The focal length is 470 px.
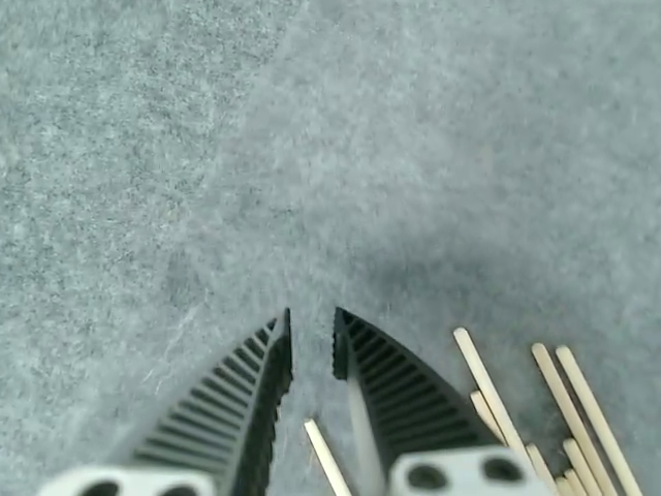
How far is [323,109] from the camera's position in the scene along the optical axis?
0.212 m

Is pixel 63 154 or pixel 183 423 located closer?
pixel 183 423

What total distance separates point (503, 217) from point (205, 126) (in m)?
0.140

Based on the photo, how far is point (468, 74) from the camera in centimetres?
21.6

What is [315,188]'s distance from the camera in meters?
0.209

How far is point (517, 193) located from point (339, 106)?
0.090m

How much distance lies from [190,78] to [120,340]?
0.120m

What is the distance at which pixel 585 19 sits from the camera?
220 mm

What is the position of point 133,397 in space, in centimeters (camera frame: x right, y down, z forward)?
(-8.3, 6.3, 19.8)

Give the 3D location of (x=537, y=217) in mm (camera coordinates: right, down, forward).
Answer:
(94, -14, 211)

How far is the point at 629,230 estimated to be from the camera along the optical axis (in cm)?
21.2

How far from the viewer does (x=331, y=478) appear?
0.197 metres

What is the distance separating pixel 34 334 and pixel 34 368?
1.4 centimetres

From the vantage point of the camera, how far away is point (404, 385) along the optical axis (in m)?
0.098

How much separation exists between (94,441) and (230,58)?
0.176m

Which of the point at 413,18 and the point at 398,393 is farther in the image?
the point at 413,18

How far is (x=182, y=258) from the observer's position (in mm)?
204

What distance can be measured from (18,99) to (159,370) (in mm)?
135

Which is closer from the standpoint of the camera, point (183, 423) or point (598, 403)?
point (183, 423)

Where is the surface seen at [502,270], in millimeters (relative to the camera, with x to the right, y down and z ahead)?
(77, 10, 209)

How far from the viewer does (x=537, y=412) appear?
0.669ft
